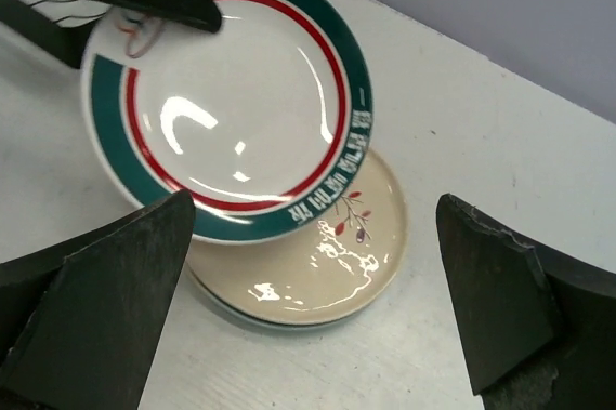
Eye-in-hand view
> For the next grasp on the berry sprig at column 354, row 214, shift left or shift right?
Right.
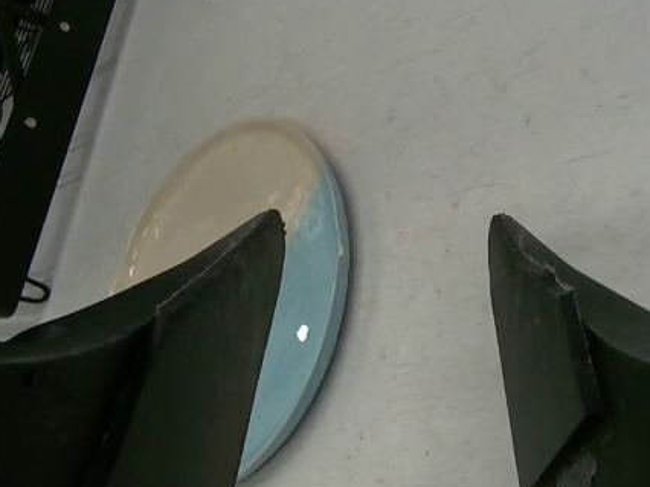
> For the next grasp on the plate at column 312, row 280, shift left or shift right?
Left.
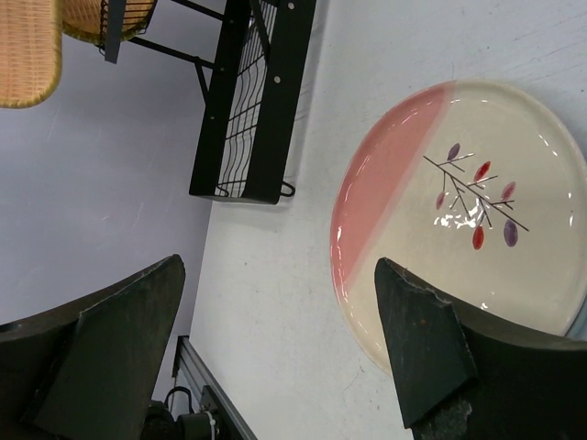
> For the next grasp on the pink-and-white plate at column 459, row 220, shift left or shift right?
Right.
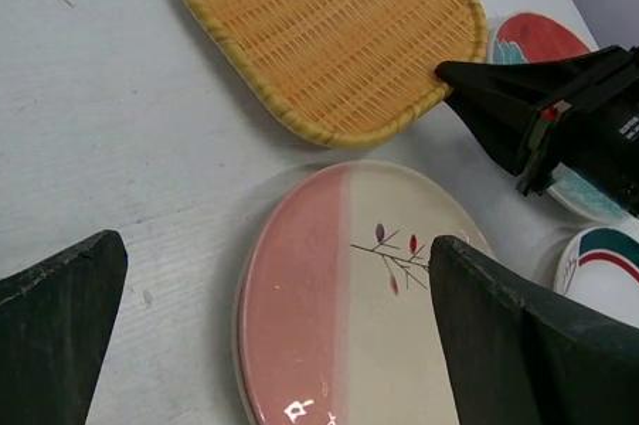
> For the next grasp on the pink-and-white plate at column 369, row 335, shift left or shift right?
Right.
